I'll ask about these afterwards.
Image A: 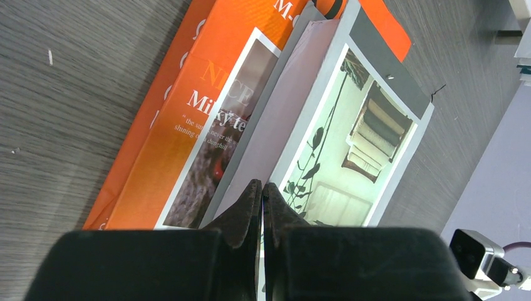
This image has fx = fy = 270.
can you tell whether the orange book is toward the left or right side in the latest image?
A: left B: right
A: left
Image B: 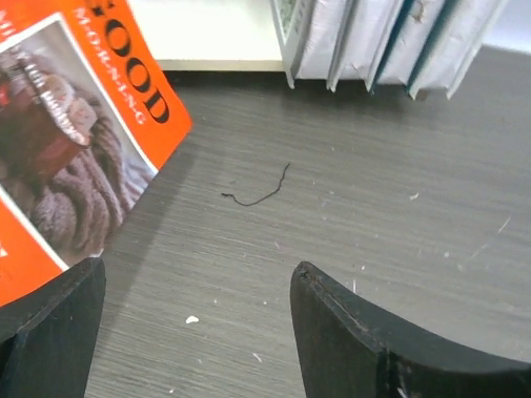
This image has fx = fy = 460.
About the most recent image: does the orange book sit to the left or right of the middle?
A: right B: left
B: left
